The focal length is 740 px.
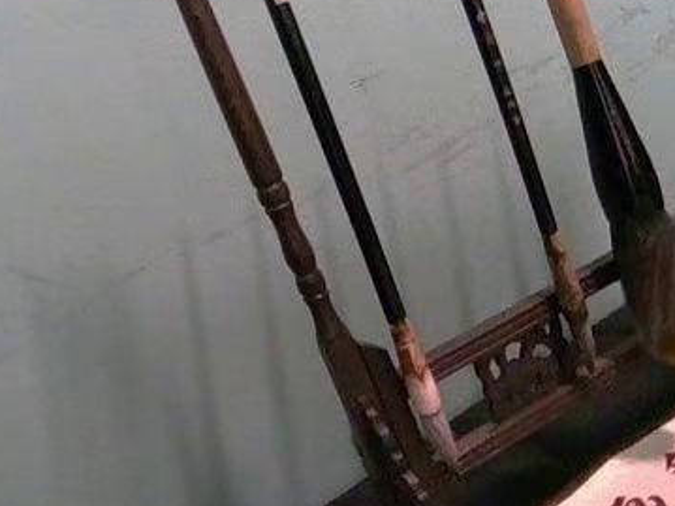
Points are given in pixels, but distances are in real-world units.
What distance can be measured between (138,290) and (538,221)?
0.20 metres

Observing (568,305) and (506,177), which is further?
(506,177)

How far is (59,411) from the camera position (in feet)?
1.21

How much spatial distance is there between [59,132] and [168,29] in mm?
76

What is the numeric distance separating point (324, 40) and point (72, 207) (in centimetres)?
16.1

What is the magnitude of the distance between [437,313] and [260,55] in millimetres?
181

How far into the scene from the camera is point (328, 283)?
42.0cm

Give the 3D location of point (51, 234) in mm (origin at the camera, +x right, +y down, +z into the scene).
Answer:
(-141, -9, 354)

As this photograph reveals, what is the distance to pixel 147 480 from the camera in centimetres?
39.0

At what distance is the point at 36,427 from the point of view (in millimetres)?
363

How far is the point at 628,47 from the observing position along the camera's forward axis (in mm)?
492

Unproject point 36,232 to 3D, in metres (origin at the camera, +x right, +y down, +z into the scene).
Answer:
(-0.148, -0.010, 0.351)

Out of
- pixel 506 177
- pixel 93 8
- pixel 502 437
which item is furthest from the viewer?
pixel 506 177

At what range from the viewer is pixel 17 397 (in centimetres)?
35.8

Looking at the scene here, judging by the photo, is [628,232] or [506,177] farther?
[506,177]

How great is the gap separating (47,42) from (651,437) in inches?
12.18

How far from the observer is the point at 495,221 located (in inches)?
18.05

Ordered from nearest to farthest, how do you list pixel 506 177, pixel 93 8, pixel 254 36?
pixel 93 8
pixel 254 36
pixel 506 177

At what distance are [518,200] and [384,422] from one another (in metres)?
0.23

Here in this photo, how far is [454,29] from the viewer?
17.17 inches

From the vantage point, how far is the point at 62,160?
35.1 cm

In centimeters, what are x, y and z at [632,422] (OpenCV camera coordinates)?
(11.6, 6.7, 30.9)

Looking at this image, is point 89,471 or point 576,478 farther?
point 89,471
